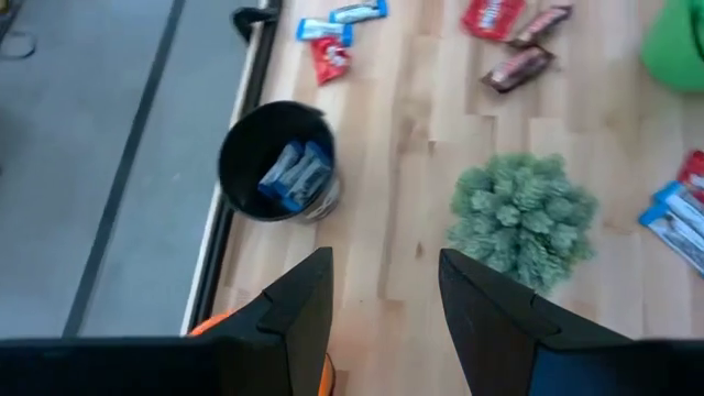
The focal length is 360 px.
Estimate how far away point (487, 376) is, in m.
0.076
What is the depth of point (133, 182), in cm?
160.2
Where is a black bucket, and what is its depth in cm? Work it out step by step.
Position in the image: (284, 121)
Endpoints: (279, 101), (279, 219)
Size in the image = 219 - 101 = 118 px
True size ≈ 15.9 cm
Distance = focal length · true size / size in the image = 360 · 15.9 / 118 = 48.5 cm
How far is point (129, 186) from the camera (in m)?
1.601
